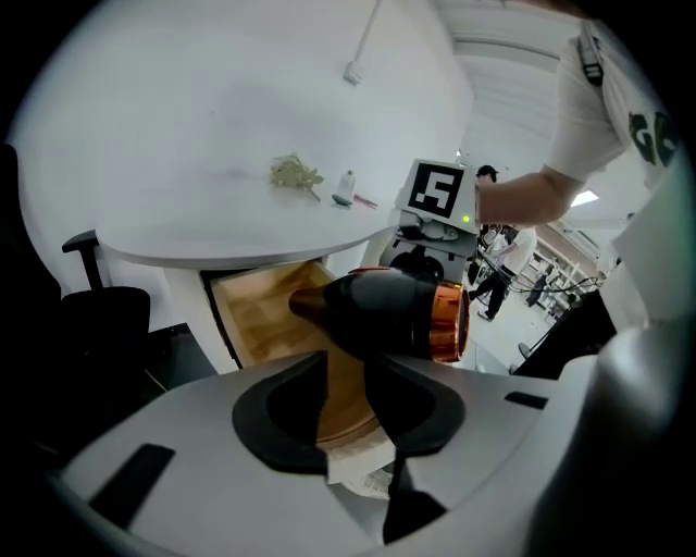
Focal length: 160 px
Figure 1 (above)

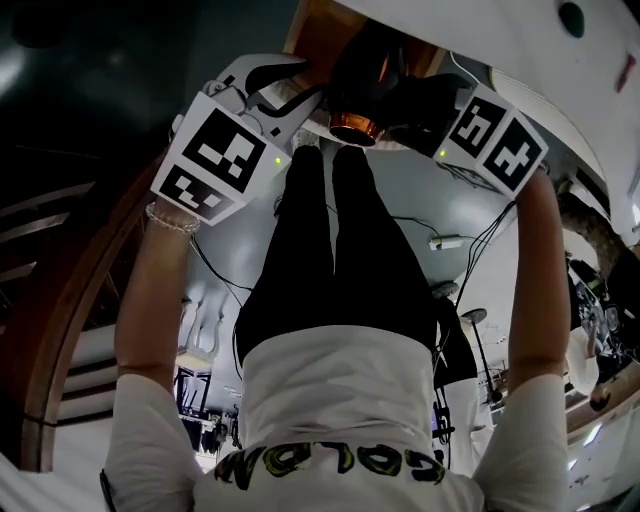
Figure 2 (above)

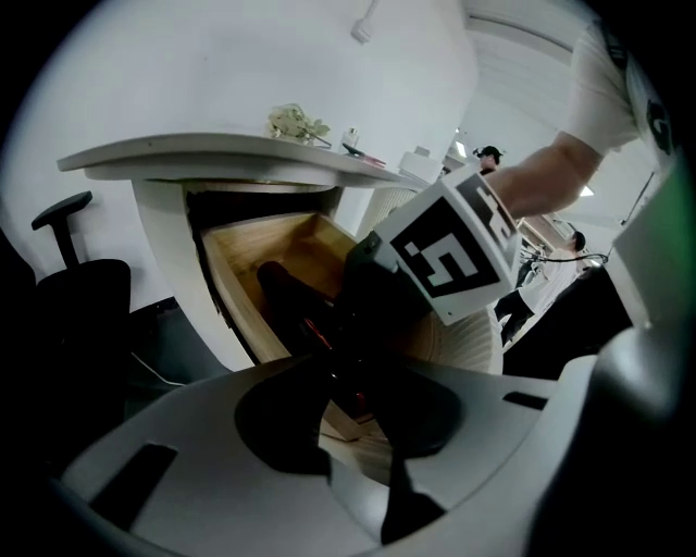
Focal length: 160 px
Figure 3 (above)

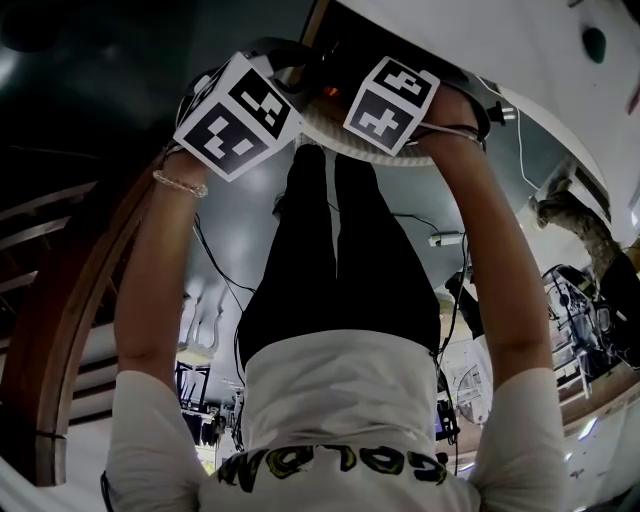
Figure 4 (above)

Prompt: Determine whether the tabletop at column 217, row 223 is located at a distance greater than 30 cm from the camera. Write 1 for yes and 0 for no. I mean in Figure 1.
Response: 0

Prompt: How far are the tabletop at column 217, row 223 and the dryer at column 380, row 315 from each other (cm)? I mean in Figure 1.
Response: approximately 18.8 cm

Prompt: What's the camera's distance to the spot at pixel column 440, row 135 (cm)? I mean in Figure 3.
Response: approximately 130.2 cm

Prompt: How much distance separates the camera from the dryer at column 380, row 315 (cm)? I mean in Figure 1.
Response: approximately 10.4 cm

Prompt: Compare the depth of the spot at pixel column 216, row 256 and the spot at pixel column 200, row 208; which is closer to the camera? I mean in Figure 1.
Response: the spot at pixel column 216, row 256

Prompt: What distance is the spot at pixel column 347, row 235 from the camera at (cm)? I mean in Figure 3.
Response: approximately 30.4 cm

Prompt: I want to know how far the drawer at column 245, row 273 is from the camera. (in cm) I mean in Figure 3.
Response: approximately 26.6 cm

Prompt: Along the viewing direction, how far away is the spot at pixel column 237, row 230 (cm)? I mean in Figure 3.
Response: approximately 21.3 cm

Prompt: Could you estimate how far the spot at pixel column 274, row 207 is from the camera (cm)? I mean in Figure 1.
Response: approximately 24.1 cm

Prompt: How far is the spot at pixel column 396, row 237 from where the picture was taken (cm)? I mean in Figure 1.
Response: approximately 22.4 cm

